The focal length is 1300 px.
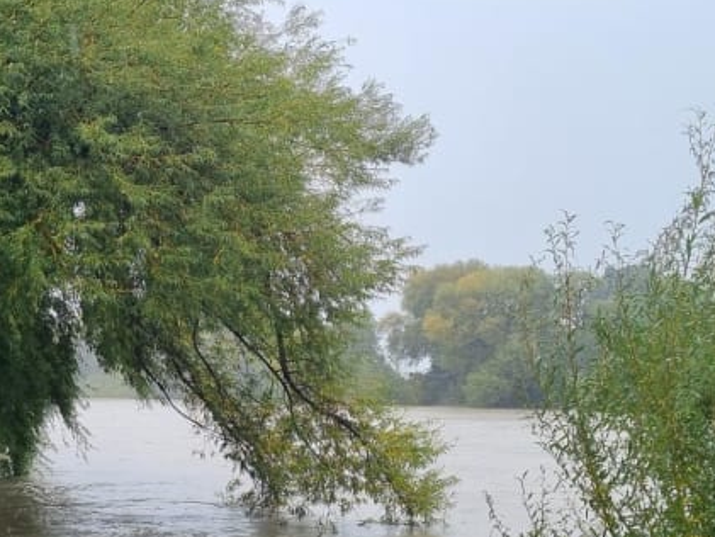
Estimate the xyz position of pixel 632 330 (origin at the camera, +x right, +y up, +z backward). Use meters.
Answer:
(1.78, -0.40, -8.86)

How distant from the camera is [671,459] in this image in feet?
28.4

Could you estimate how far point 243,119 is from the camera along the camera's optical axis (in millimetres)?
15149

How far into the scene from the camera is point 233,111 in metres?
15.1

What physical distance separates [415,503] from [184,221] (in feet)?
20.5

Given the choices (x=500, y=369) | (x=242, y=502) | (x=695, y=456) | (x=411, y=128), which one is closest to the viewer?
(x=695, y=456)

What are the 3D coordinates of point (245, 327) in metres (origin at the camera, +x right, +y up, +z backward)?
(-1.42, -0.74, -16.34)

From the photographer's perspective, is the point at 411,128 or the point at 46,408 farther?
the point at 411,128

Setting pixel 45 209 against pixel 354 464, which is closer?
pixel 45 209

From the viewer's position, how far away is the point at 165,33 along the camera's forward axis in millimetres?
15319

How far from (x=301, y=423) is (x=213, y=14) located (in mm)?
5958

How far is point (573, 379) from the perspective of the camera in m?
9.10

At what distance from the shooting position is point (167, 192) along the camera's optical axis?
14.2 m

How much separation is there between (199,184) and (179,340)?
3.26 meters

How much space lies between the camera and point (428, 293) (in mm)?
60689

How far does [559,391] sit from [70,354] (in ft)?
31.5

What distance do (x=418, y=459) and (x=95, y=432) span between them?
90.4ft

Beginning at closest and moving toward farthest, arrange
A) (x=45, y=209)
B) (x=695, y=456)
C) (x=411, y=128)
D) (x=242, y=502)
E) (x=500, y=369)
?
(x=695, y=456) < (x=45, y=209) < (x=242, y=502) < (x=411, y=128) < (x=500, y=369)

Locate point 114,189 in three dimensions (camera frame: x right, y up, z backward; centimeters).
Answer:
(-270, 88, -1422)

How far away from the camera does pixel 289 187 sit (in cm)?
1566

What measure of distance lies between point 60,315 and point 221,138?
3.29 m

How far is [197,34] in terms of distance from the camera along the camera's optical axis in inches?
612

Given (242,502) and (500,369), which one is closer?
(242,502)
